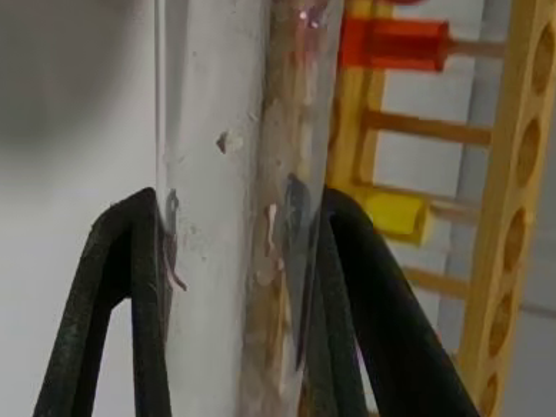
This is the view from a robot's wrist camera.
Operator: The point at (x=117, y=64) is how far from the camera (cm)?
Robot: Roughly 26.2 centimetres from the viewpoint.
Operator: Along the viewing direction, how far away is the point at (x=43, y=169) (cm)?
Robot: The depth is 24.3 centimetres.
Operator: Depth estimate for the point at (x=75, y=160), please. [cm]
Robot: It's 25.3 centimetres away.
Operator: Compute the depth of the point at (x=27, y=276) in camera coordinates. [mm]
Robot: About 245 millimetres.
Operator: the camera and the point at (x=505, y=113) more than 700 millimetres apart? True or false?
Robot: false
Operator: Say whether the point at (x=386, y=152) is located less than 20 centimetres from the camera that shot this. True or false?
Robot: false
